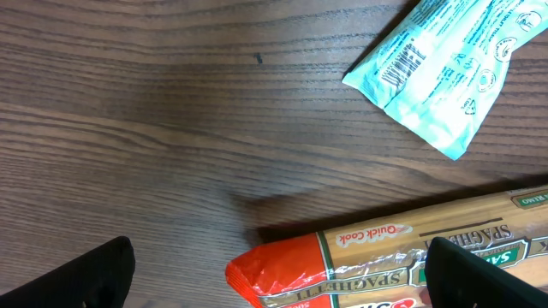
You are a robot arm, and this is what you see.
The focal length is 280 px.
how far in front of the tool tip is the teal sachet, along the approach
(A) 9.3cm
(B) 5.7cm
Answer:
(A) 9.3cm
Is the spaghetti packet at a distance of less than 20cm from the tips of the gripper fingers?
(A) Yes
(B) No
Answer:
(A) Yes
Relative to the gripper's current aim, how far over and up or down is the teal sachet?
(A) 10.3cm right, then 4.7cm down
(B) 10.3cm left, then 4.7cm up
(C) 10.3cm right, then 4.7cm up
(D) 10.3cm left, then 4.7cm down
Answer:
(C) 10.3cm right, then 4.7cm up
